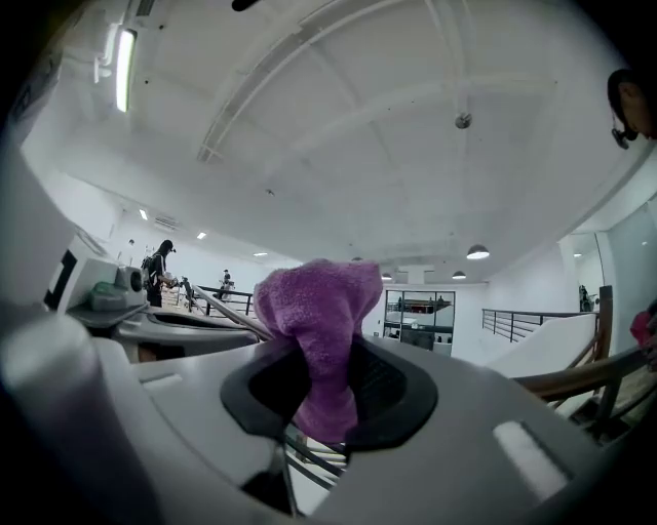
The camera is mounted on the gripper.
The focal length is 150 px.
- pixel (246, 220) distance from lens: 3.35 metres
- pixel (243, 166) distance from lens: 2.74 metres
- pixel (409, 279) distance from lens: 5.69 metres
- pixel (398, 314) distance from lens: 7.39 metres
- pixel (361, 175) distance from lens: 3.01 metres
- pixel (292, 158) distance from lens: 2.56 metres
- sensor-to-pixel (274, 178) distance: 3.20 metres
